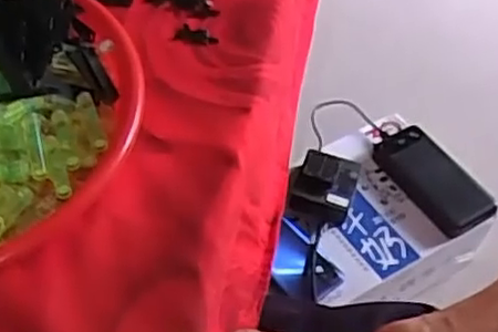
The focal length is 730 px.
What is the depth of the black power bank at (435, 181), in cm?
89.8
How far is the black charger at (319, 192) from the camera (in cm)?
88.6
